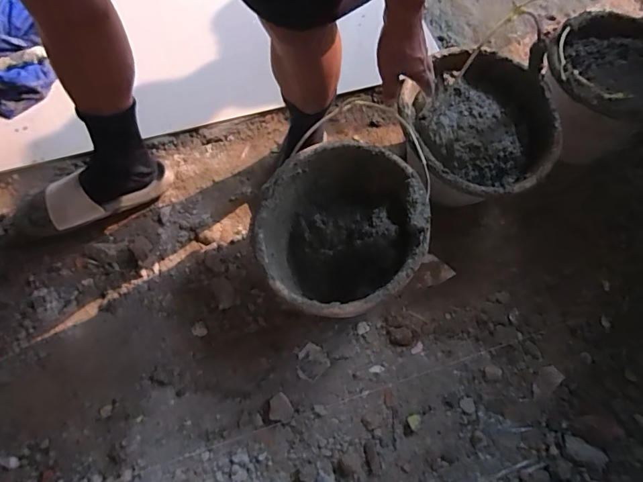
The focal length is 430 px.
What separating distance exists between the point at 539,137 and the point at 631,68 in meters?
0.256

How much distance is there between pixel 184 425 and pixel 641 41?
3.599 ft

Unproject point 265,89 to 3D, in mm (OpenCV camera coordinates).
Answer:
(-133, -359, 1009)

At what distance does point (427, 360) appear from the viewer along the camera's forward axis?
0.752 m

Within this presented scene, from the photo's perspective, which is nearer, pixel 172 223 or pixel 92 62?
pixel 92 62

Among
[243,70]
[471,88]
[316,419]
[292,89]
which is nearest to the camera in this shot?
[292,89]

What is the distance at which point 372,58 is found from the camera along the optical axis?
1046mm

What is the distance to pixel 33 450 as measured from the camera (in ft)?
2.211

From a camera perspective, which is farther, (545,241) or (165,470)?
(545,241)

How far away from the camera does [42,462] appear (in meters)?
0.668

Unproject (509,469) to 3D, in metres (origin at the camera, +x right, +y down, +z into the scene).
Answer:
(0.302, 0.367, 0.684)

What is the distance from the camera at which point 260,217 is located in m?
0.639

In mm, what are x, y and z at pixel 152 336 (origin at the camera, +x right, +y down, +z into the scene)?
(-298, 168, 748)

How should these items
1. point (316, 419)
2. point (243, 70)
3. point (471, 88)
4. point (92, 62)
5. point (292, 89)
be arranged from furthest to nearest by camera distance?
point (243, 70)
point (471, 88)
point (316, 419)
point (292, 89)
point (92, 62)

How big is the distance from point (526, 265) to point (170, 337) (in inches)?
26.94

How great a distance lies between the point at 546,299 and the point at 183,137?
2.607 feet

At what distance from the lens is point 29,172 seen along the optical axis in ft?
2.758

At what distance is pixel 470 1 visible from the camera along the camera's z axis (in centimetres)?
110.3

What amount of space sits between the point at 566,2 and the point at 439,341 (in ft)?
3.230

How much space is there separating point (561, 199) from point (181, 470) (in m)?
0.858

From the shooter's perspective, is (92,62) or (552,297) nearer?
(92,62)

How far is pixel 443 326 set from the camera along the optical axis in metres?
0.777

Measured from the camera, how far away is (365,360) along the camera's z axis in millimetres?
753
